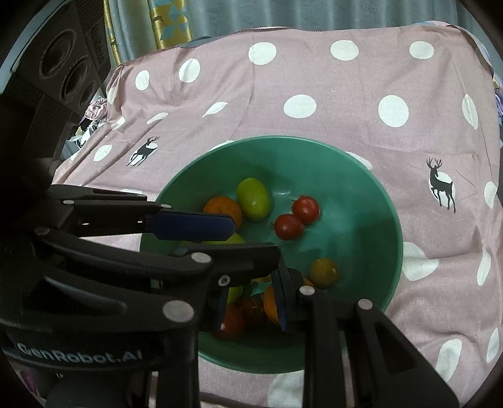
1. Compared to the red tomato at [306, 208], does the orange at [220, 204] lie to the left or the right in this wrist-camera image?
left
2. Is the green fruit at [254, 199] less than 20 millimetres wide?
no
3. Is a finger opening of 20 millimetres wide enough for the red tomato at [306, 208]?
no
4. So if the green fruit at [254, 199] were to go to where the orange at [220, 204] is, what's that move in the camera's left/right, up/down and forward/back? I need it in millimeters. A rough figure will do.
left by 34 millimetres / down by 6 millimetres / back by 9 millimetres
